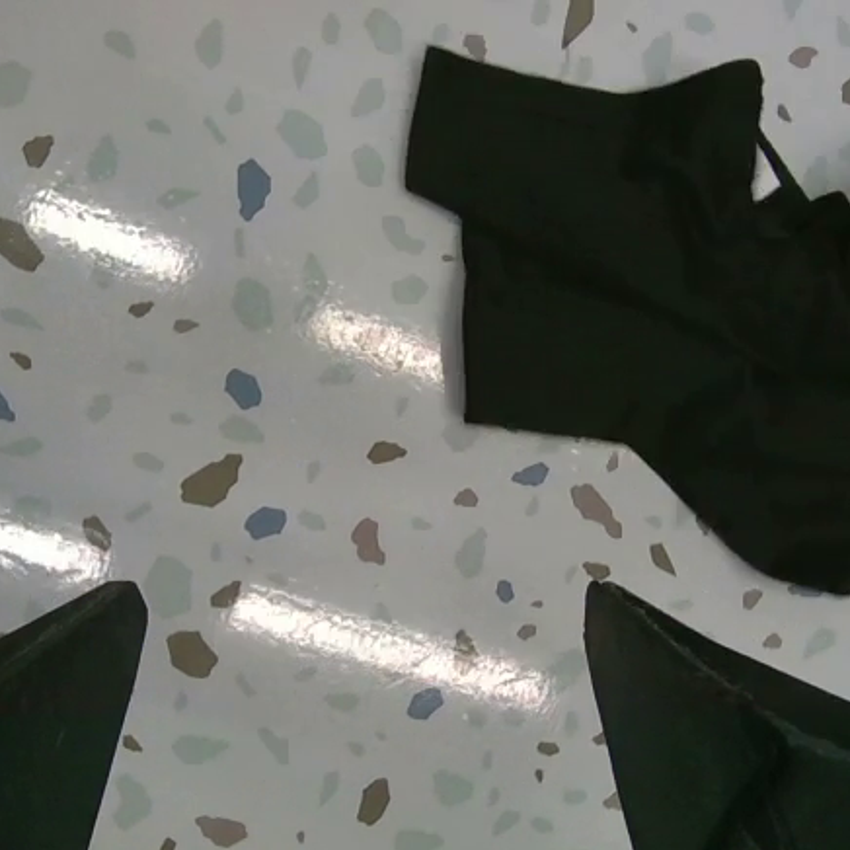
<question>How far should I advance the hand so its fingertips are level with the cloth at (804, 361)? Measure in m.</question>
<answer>Approximately 0.178 metres.</answer>
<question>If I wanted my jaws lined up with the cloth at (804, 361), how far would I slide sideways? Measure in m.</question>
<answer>Looks like 0.188 metres right.</answer>
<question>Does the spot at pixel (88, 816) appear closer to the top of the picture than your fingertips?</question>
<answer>No.</answer>
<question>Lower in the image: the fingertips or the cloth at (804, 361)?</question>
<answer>In the image, the fingertips appear lower than the cloth at (804, 361).</answer>
